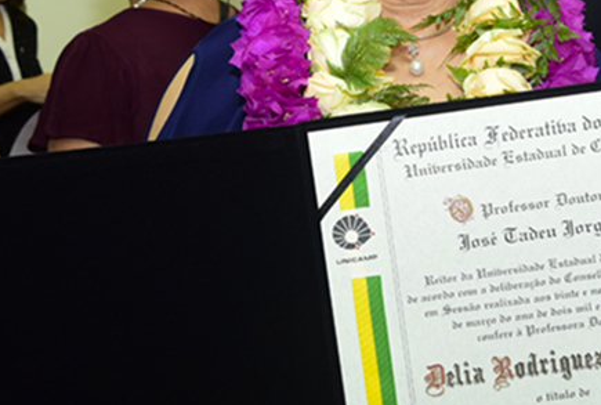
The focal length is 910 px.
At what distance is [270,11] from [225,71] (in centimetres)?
10

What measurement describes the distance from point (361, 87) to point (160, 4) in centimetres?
101

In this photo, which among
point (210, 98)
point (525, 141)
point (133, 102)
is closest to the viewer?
point (525, 141)

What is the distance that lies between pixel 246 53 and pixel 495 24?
31cm

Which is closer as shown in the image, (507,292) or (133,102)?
(507,292)

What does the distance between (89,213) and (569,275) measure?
1.35 feet

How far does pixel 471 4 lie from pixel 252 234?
0.52m

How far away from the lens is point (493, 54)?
1068mm

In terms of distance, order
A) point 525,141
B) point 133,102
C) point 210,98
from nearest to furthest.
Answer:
point 525,141 < point 210,98 < point 133,102

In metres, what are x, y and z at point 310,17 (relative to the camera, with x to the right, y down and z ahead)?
(0.01, -0.23, 1.11)

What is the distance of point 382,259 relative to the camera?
778 mm

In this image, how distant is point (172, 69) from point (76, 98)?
0.65 ft

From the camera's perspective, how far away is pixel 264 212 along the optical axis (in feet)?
2.59

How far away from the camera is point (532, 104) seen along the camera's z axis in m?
0.76

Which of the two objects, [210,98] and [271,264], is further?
[210,98]

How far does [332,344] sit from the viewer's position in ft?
2.58

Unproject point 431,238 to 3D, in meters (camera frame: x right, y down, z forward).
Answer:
(0.11, 0.03, 0.77)

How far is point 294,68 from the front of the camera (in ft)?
3.57

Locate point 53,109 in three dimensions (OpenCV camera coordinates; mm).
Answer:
(-500, -192, 1931)

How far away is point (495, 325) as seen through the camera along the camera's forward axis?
773 millimetres

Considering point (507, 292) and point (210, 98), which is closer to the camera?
point (507, 292)

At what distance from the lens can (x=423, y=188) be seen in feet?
2.53

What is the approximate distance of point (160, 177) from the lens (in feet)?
2.60
